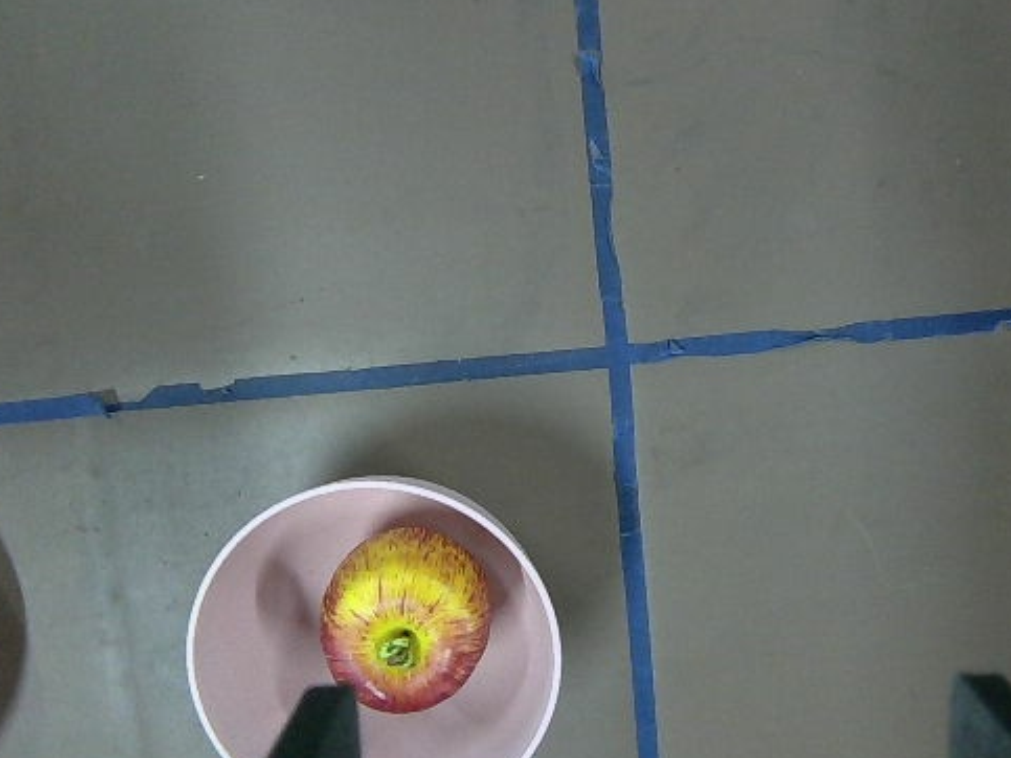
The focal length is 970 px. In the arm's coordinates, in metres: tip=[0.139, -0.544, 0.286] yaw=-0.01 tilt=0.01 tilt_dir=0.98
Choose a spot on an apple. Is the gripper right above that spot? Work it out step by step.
Apple: pixel (407, 614)
Where the gripper would land: (600, 427)
Error right in the picture ~ -0.080 m
Error up in the picture ~ -0.064 m
Picture right, in the arm's axes = (cos(yaw), sin(yaw)) = (cos(-0.01), sin(-0.01)) = (1.000, -0.010)
Picture up, in the arm's axes = (-sin(yaw), cos(yaw)) = (0.010, 1.000)
Move = error right * picture right + error up * picture up = -0.080 * (1.000, -0.010) + (-0.064) * (0.010, 1.000) = (-0.081, -0.063) m
New position = tip + move = (0.139, -0.544) + (-0.081, -0.063) = (0.058, -0.607) m
Length of the move = sqrt((-0.081)**2 + (-0.063)**2) = 0.103 m
Lined up (within 0.02 m)? 0.103 >= 0.02, so no
